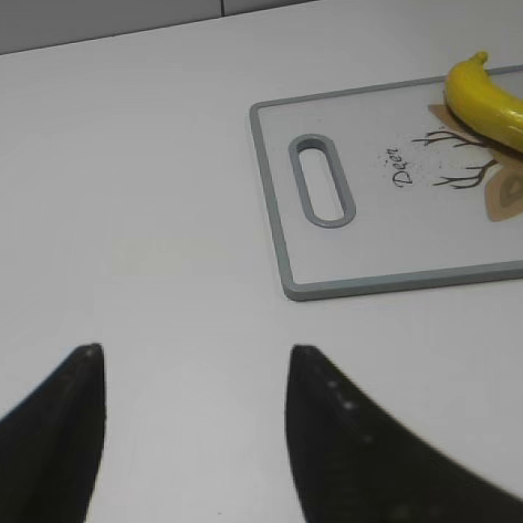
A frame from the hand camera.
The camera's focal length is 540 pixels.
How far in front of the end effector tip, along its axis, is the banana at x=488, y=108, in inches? About 13.5 inches, forward only.
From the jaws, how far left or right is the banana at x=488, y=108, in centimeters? Maybe 23.5 centimeters to the right.
